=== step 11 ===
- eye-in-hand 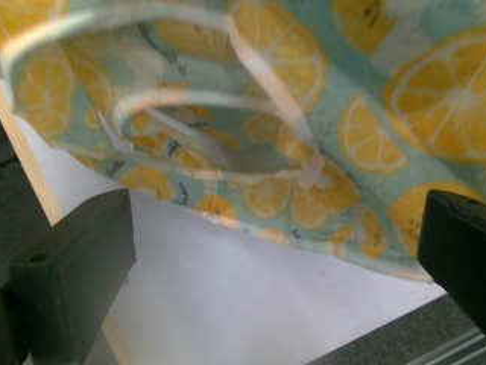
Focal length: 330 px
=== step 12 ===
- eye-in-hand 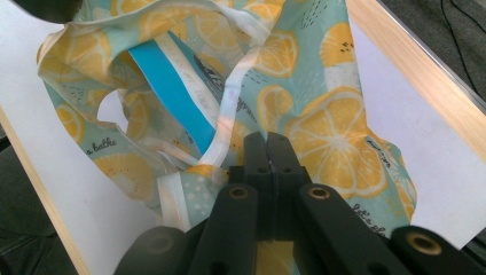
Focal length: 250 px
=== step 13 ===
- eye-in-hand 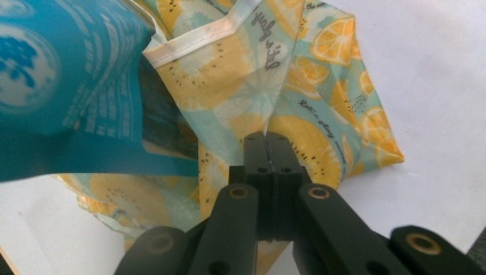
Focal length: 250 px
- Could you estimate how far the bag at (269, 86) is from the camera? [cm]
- 12.5 cm
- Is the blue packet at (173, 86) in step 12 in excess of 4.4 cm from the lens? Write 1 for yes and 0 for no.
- 1
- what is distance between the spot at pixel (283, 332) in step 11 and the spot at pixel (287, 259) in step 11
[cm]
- 7.4 cm
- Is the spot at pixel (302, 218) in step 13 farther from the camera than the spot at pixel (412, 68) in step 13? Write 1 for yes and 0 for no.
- 0
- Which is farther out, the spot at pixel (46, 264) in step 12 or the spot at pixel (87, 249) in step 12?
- the spot at pixel (46, 264) in step 12
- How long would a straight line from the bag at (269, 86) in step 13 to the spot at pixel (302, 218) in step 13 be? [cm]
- 7.4 cm
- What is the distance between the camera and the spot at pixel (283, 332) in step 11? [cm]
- 32.9 cm
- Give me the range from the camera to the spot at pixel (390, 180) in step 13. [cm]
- 21.1 cm
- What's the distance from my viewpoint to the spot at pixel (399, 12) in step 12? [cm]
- 113.7 cm
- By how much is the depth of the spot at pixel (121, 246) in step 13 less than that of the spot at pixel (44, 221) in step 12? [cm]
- 21.9 cm
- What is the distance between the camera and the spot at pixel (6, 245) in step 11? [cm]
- 42.3 cm
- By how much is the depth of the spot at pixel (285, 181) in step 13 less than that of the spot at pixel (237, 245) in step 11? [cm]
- 24.8 cm
